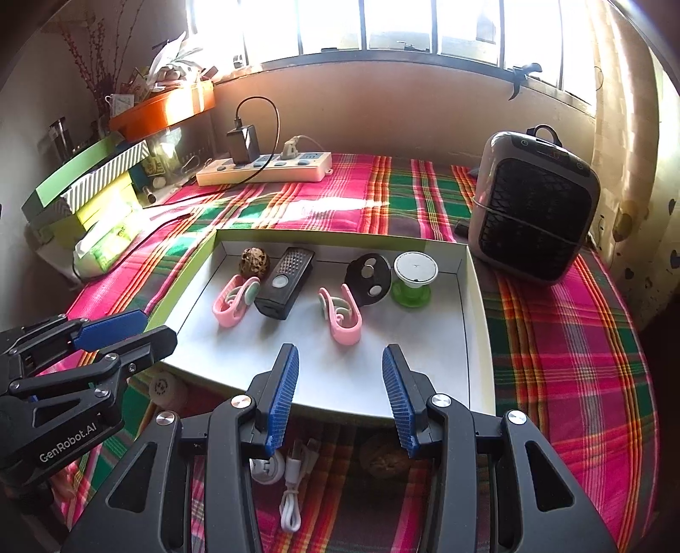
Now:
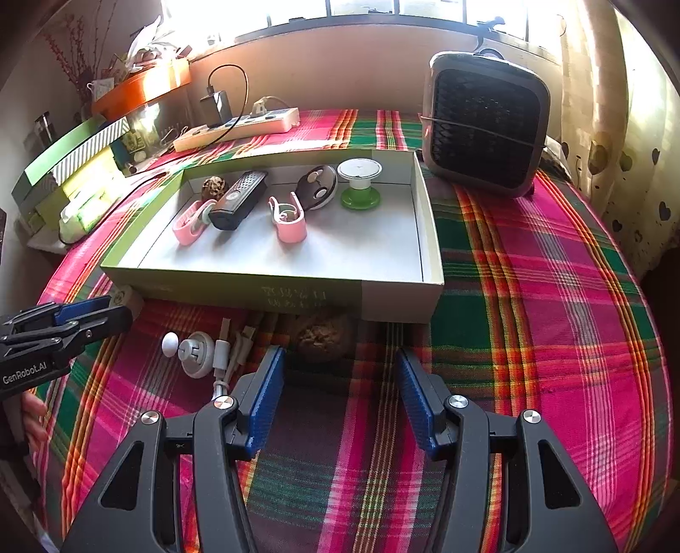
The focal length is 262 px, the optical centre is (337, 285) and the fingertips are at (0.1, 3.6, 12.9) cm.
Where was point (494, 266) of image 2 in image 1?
[528, 370]
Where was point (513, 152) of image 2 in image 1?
[558, 251]
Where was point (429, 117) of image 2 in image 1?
[484, 205]
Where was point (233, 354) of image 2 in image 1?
[303, 468]
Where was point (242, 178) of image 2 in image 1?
[287, 255]
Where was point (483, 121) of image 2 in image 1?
[534, 214]
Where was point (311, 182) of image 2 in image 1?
[366, 278]
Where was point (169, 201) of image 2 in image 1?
[202, 267]
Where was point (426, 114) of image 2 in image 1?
[481, 201]
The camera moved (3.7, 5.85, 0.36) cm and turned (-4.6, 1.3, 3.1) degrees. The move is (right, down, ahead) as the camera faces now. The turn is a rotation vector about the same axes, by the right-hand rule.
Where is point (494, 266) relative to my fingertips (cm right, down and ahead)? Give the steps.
In image 1: (528, 370)
Lens distortion: too large to triangulate
Depth ≈ 16.0 cm
Right of the camera ≈ 11.0 cm
Down from the camera ≈ -1.4 cm
Offset = (right, down, depth) - fingertips = (11.0, -1.4, 16.0) - (0.1, 3.6, 12.9) = (10.9, -5.0, 3.1) cm
Is that point where the fingertips would close? no
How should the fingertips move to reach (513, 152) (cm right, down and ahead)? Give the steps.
In image 1: (558, 251)
Lens distortion: too large to triangulate
Depth ≈ 16.6 cm
Right of the camera ≈ 15.1 cm
Down from the camera ≈ -11.4 cm
Offset = (right, down, depth) - fingertips = (15.1, -11.4, 16.6) - (0.1, 3.6, 12.9) = (15.0, -15.0, 3.7) cm
Is that point where the fingertips would close? no
